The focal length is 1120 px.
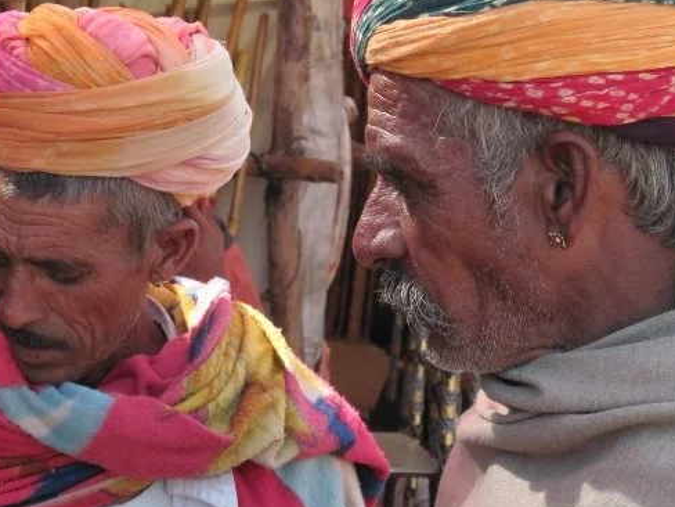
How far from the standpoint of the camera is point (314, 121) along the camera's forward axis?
4332 millimetres

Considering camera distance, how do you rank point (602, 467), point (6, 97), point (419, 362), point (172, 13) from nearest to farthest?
point (602, 467)
point (6, 97)
point (172, 13)
point (419, 362)

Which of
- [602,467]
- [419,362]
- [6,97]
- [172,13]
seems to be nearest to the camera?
[602,467]

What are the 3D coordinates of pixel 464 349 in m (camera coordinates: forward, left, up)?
(1.62, -0.18, -0.14)

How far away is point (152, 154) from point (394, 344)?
4.43 meters

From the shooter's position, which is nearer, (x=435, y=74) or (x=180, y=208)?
(x=435, y=74)

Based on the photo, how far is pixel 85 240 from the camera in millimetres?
1970

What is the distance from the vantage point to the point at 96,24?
199 centimetres

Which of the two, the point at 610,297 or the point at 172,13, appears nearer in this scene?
the point at 610,297

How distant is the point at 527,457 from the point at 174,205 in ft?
2.78

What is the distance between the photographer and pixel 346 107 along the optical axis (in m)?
4.54

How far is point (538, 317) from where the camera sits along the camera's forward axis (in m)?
1.58

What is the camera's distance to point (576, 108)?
4.81ft

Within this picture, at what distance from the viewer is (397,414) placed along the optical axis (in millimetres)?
6291

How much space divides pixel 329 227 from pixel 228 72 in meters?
2.31

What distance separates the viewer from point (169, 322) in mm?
2233

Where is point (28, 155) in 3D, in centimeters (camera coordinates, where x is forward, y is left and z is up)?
(192, 54, 17)

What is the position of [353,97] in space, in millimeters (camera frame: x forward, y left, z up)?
(6078, -87, 848)

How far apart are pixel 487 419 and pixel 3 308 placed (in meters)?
0.86

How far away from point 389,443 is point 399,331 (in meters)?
1.55

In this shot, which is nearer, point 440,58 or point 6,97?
point 440,58

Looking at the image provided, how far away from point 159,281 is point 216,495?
421 mm

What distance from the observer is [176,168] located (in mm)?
2042
